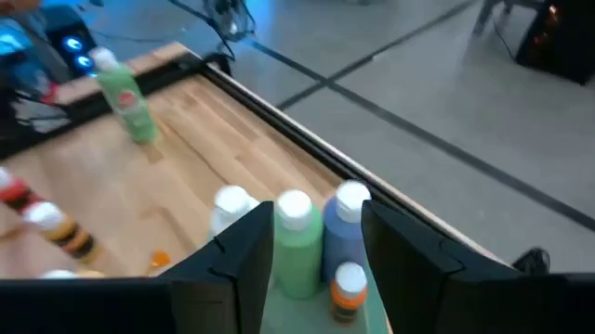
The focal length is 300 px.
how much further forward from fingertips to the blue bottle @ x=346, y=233 12.6 centimeters
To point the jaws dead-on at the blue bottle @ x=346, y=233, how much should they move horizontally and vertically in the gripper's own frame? 3.2 centimeters right, 8.8 centimeters down
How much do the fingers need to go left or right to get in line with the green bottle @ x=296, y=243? 1.1 centimeters left
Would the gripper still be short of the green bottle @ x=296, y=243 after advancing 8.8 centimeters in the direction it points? Yes
